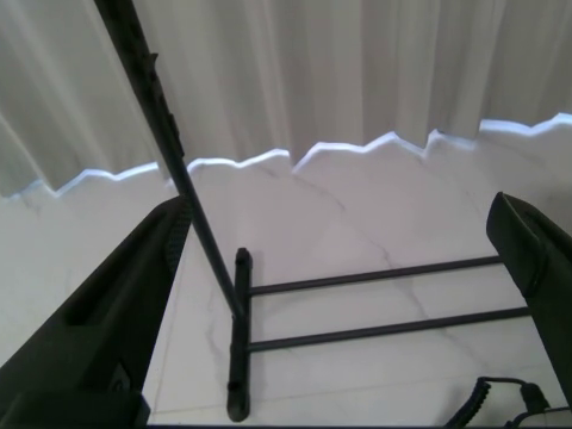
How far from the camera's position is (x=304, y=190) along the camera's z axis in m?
1.19

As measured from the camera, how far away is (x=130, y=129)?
4.059 feet

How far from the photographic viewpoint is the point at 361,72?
111.5cm

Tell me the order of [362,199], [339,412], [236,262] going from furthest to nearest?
[362,199]
[236,262]
[339,412]

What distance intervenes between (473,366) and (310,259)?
440 mm

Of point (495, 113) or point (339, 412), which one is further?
point (495, 113)

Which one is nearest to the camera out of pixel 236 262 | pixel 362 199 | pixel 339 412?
pixel 339 412

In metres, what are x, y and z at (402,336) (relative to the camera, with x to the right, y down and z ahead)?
(0.248, 0.261, 0.810)

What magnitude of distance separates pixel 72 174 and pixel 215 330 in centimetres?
82.3

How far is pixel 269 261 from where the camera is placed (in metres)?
1.00

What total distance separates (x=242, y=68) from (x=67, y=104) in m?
0.53

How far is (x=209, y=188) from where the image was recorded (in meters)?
1.25

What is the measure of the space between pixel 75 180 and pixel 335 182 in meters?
0.88

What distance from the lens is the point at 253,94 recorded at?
1173 millimetres

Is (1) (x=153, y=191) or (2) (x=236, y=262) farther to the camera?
(1) (x=153, y=191)

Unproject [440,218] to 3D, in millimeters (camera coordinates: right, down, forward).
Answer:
(421, 11, 1031)

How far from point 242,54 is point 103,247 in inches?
26.41

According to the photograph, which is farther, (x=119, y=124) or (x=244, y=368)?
(x=119, y=124)

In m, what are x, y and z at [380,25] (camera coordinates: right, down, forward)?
(0.261, -0.519, 1.046)

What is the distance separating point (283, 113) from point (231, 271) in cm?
50.3

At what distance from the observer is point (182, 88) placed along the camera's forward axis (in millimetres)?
1163

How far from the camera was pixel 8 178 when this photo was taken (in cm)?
130.3

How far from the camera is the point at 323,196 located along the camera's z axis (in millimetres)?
1157
